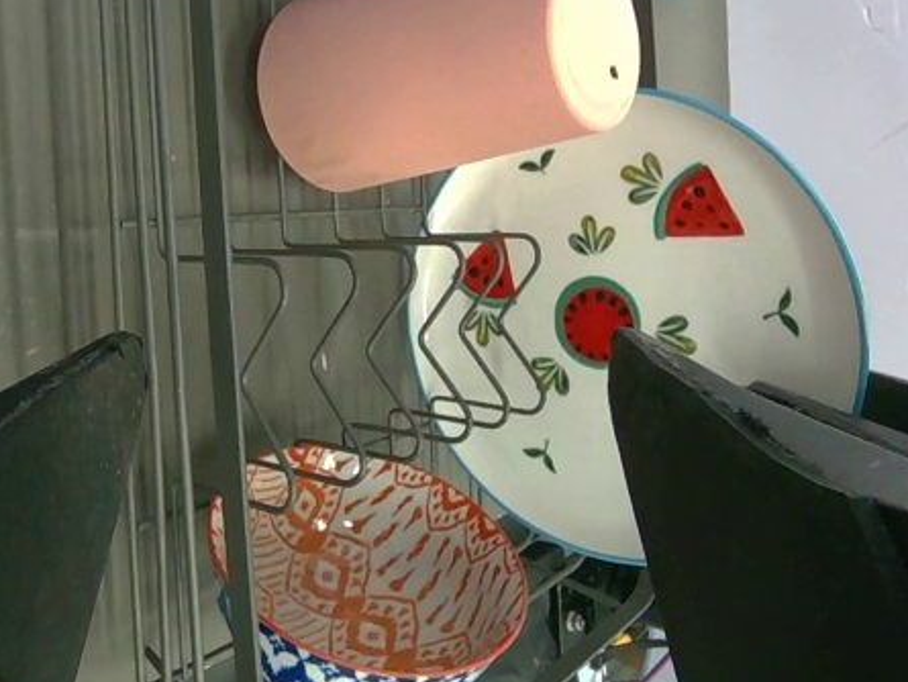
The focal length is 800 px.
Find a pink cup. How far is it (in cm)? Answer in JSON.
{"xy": [413, 76], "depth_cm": 27.5}
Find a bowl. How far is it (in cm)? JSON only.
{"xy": [390, 591], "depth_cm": 32.3}
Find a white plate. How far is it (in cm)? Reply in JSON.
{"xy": [672, 223], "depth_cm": 33.4}
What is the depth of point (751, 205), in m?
0.311
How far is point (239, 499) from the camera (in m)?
0.205
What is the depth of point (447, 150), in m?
0.290
